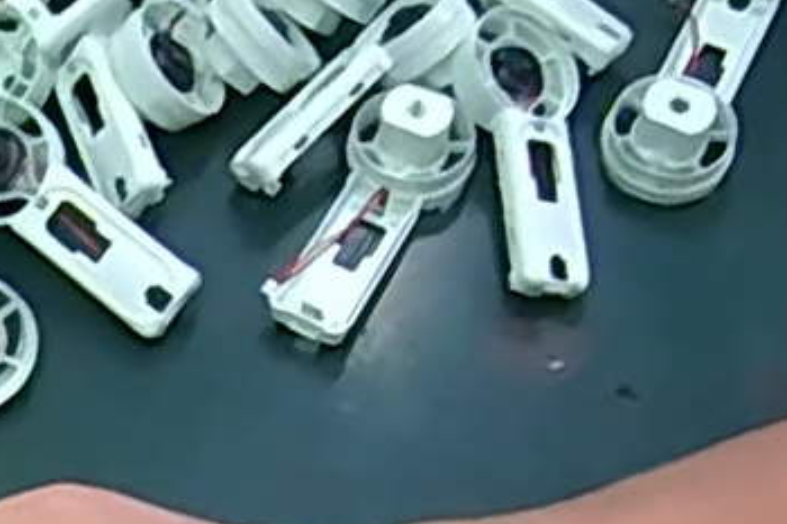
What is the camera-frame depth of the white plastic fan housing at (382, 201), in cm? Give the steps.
Edge pixels: (444, 92), (307, 344)
True size across the line of sight ≈ 8.7 cm
Size in the image = sqrt((444 - 307)^2 + (344 - 92)^2) = 287 px
Focal length ≈ 1430 px
Depth = focal length * true size / size in the image = 1430 * 8.7 / 287 = 43.3 cm
